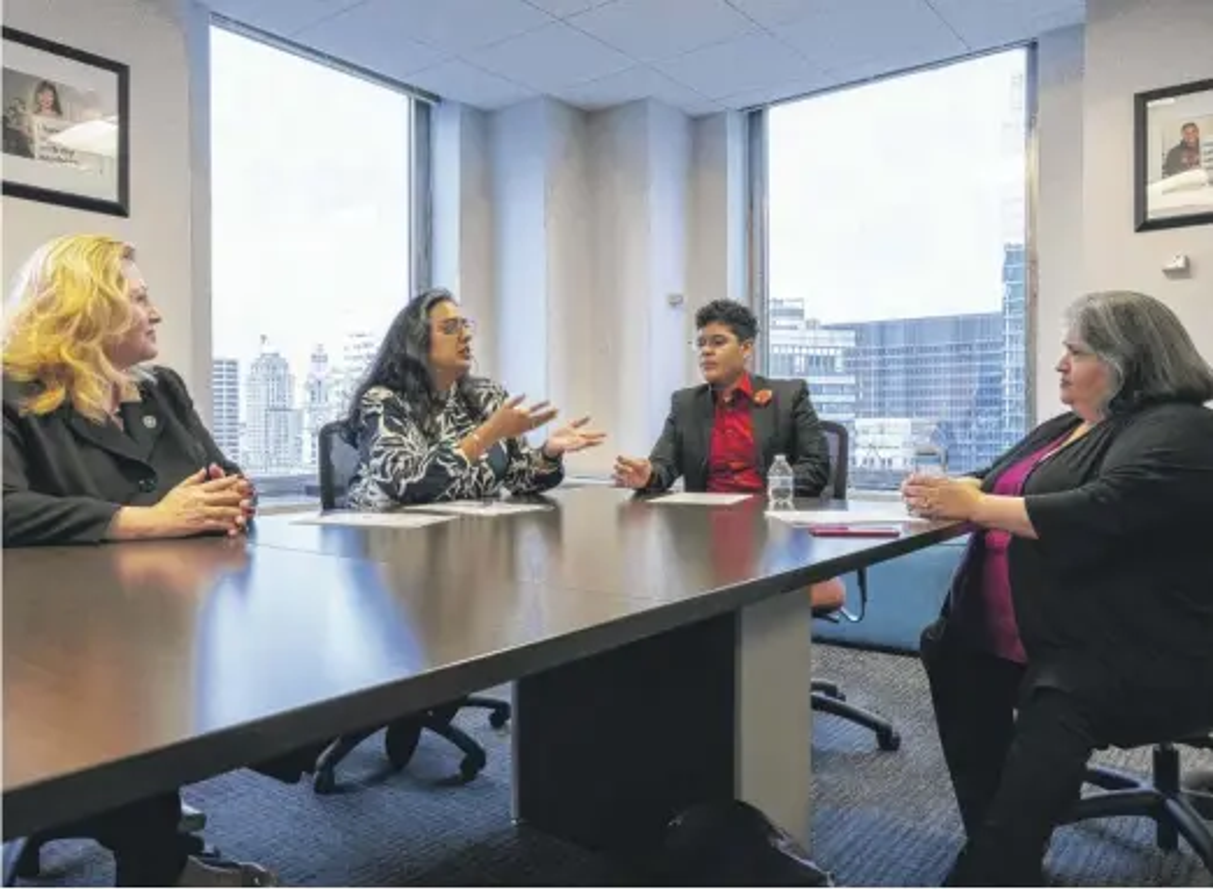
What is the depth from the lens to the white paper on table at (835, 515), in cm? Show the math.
Edges: (766, 515), (909, 512)
Actual size across the line of sight: about 30.3 cm
Size in pixels = sqrt((909 - 766)^2 + (515 - 512)^2) = 143 px
Focal length: about 890 px
Distance = focal length * actual size / size in pixels = 890 * 30.3 / 143 = 188.6 cm
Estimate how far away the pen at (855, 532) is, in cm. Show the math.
Edges: (809, 530), (900, 532)
Actual size across the line of sight: about 16.7 cm
Size in pixels = sqrt((900 - 809)^2 + (532 - 530)^2) = 91 px
Distance = focal length * actual size / size in pixels = 890 * 16.7 / 91 = 163.3 cm
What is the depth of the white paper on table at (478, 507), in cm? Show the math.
Edges: (404, 508), (552, 507)
Actual size across the line of sight: about 34.8 cm
Size in pixels = sqrt((552 - 404)^2 + (508 - 507)^2) = 148 px
Distance = focal length * actual size / size in pixels = 890 * 34.8 / 148 = 209.3 cm
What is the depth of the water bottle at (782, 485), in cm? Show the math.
Edges: (780, 454), (780, 510)
Actual size across the line of sight: about 13.8 cm
Size in pixels = 510 - 454 = 56 px
Distance = focal length * actual size / size in pixels = 890 * 13.8 / 56 = 219.3 cm
